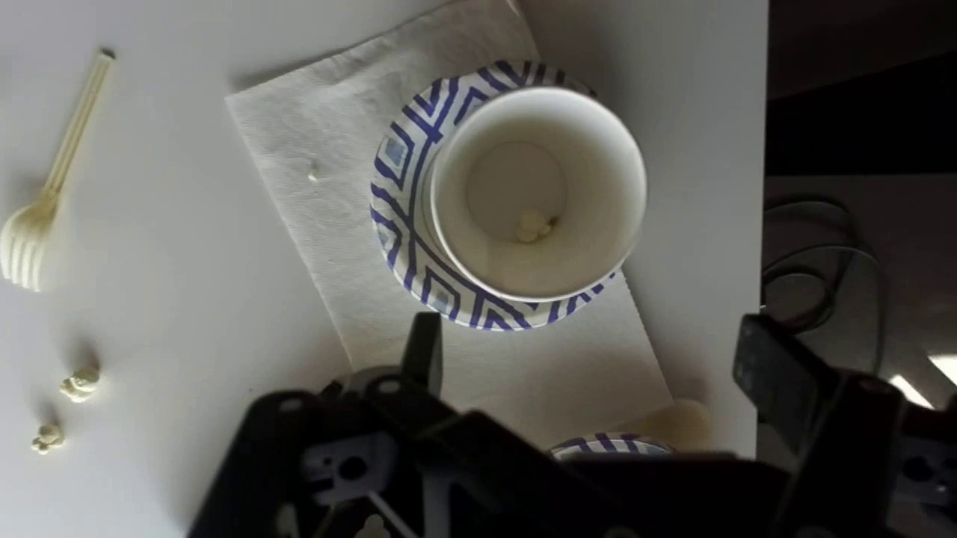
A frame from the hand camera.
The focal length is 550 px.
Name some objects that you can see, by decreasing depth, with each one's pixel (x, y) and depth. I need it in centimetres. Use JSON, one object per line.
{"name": "popcorn piece", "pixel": [49, 436], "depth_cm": 34.4}
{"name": "popcorn piece", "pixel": [84, 382], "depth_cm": 33.6}
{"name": "white paper towel", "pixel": [312, 134], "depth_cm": 32.5}
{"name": "white plastic fork", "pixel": [24, 237], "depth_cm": 32.1}
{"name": "white paper cup", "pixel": [558, 153], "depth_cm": 30.6}
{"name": "blue patterned paper bowl", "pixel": [404, 157], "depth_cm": 29.7}

